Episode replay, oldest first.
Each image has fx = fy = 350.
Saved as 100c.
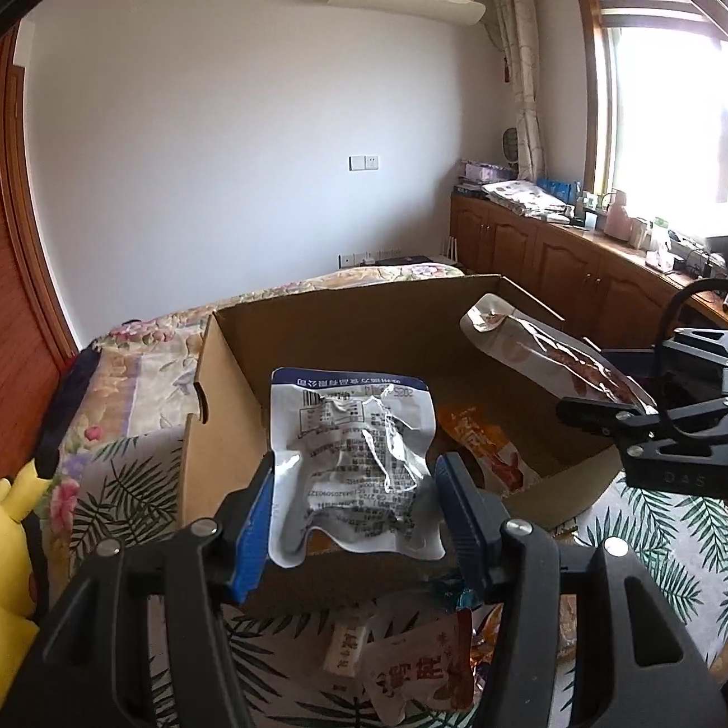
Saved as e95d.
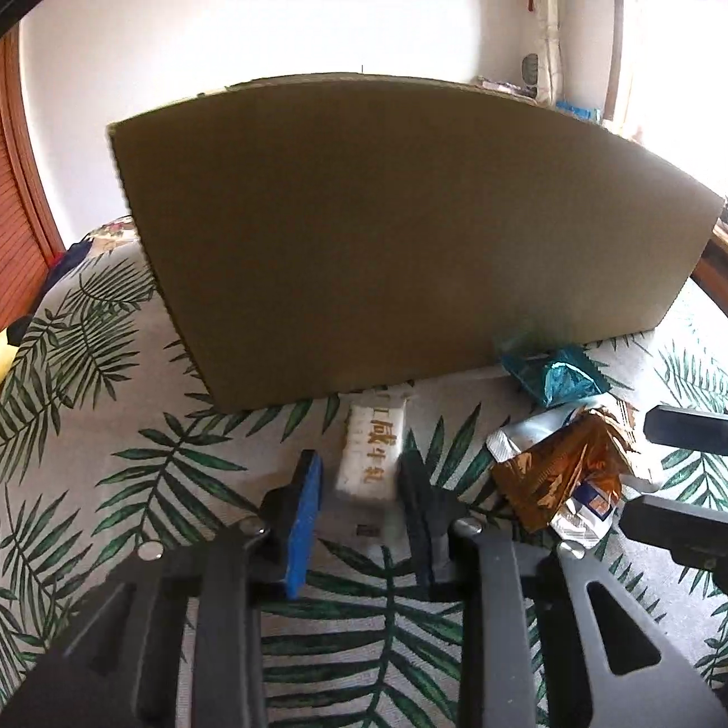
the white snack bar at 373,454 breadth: 20 mm
